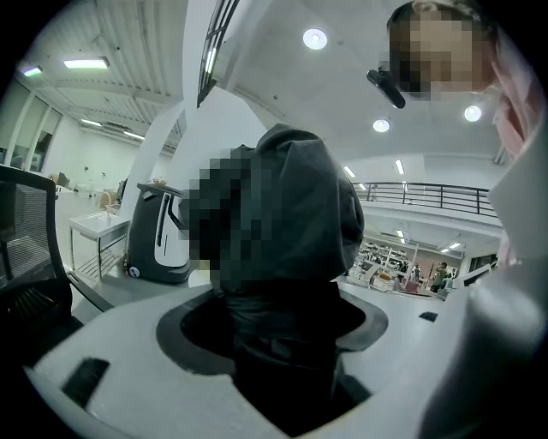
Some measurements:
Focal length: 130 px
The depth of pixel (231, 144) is 2.6 metres.
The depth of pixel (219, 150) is 2.5 metres.
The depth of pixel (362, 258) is 4.2 metres.
